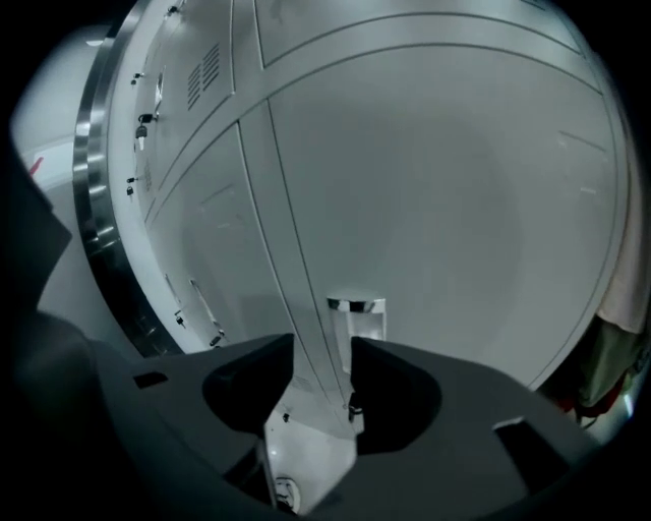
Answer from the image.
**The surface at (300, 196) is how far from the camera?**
approx. 9.5 centimeters

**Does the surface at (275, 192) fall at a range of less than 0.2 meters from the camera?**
yes

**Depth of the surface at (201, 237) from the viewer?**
approx. 16.5 centimeters

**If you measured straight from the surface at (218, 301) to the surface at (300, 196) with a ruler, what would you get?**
approx. 24.0 centimeters

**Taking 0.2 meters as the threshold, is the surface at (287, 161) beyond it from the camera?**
no

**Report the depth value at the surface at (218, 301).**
approx. 22.4 centimeters

